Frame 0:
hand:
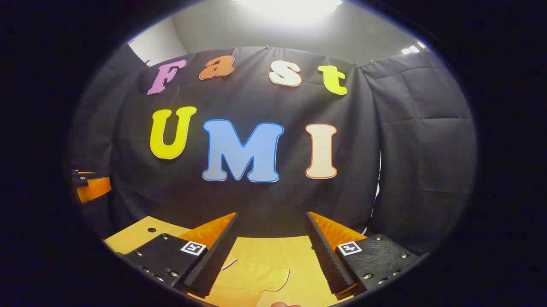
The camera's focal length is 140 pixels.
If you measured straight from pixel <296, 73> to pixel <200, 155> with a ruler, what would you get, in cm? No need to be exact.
roughly 75 centimeters
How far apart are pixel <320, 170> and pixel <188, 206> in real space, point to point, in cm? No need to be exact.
roughly 73 centimeters
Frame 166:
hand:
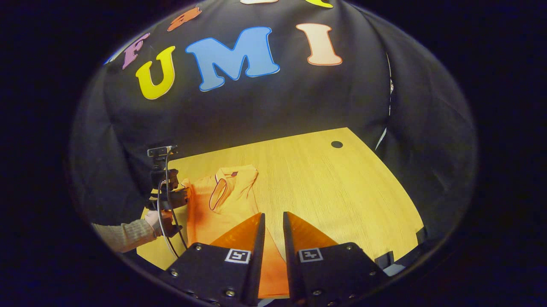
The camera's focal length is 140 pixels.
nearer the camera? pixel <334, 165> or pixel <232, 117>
pixel <334, 165>
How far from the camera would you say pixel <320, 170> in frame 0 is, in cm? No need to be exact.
roughly 66 centimeters
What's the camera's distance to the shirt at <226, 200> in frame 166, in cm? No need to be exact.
roughly 43 centimeters
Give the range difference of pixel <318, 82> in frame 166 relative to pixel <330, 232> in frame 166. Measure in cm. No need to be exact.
roughly 23 centimeters
